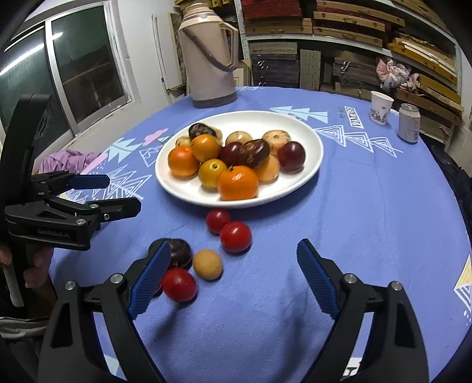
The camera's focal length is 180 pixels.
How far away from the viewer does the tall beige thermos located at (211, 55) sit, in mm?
406 millimeters

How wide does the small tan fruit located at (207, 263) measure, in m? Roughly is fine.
0.03 meters

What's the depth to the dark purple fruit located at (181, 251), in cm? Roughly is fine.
16 centimeters

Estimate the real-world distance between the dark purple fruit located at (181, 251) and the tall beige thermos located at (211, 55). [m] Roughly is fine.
0.51 meters

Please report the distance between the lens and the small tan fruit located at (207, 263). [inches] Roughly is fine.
6 inches

